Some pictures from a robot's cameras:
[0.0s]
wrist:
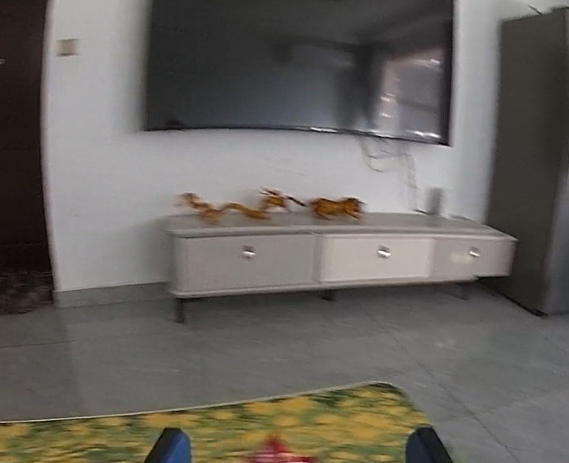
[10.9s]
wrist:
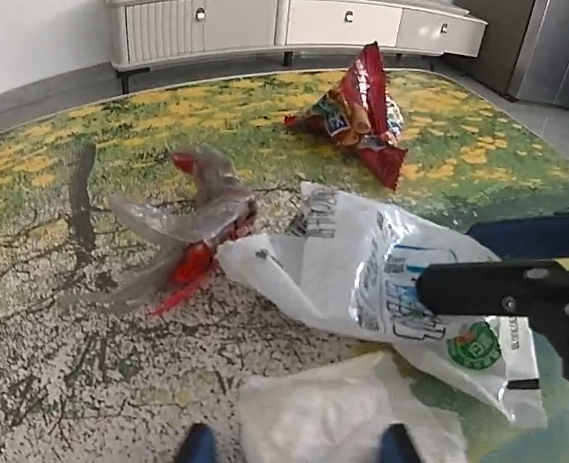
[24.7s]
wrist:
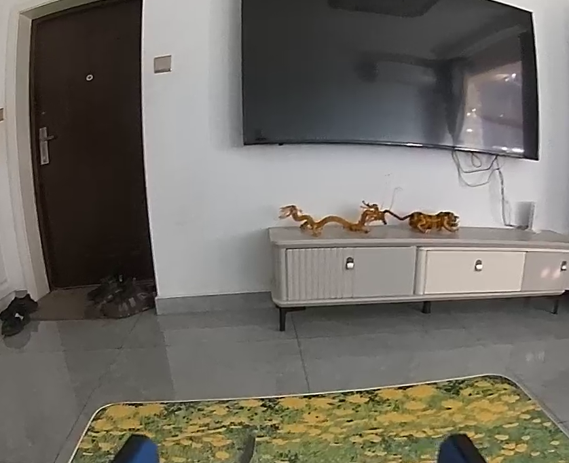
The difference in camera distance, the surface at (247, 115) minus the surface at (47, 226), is -0.67 meters.
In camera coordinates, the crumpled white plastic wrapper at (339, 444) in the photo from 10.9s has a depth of 0.11 meters.
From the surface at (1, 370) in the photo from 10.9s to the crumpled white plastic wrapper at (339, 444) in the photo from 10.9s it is 0.13 meters.
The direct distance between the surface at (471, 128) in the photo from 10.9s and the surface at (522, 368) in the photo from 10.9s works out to 0.25 meters.
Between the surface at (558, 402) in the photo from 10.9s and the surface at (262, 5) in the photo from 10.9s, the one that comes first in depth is the surface at (558, 402) in the photo from 10.9s.
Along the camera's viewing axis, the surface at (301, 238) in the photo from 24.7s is 1.79 meters out.
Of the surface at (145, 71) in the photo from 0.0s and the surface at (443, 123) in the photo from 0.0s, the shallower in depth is the surface at (145, 71) in the photo from 0.0s.
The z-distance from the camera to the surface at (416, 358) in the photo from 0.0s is 1.49 meters.
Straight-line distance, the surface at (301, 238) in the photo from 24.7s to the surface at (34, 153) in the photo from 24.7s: 1.96 meters.
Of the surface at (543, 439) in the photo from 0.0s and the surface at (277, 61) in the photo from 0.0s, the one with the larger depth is the surface at (277, 61) in the photo from 0.0s.
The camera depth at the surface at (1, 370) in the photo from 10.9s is 0.13 meters.
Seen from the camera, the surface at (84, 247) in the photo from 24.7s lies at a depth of 2.55 meters.
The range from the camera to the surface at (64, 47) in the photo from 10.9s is 1.48 meters.
